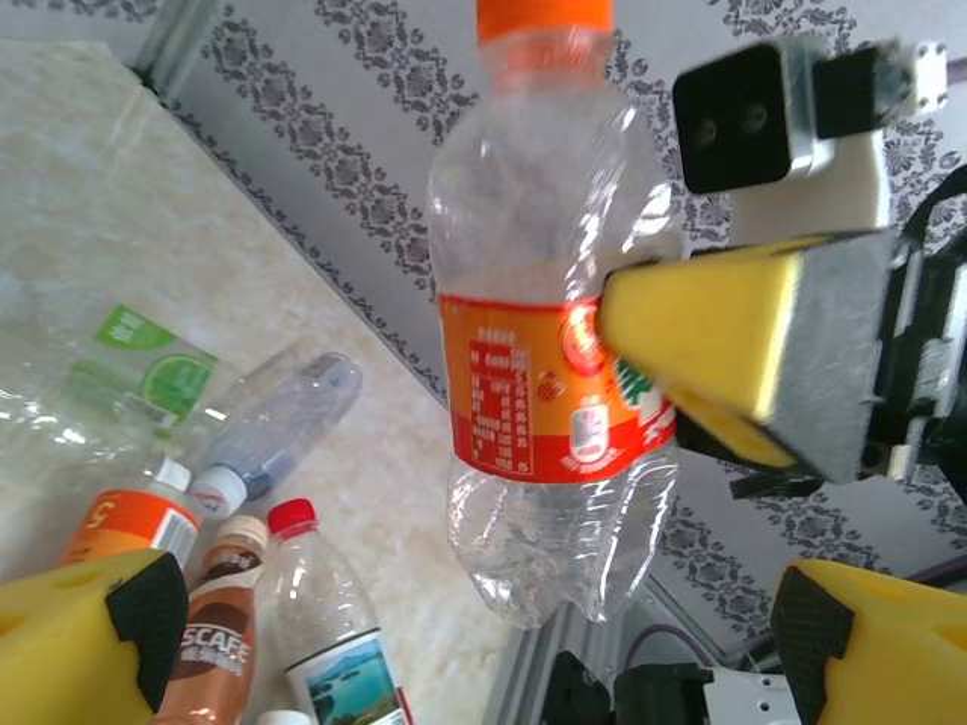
To open up space between the gripper and the held bottle at (543,302), which way should the gripper move sideways?
Answer:
left
The held bottle at (543,302) needs to end up where the green-label bottle at (138,363) is; how far left/right, up/down and forward/back should it go by the camera's axes? Use mm.
Answer:
227 millimetres left; 11 millimetres down; 250 millimetres forward
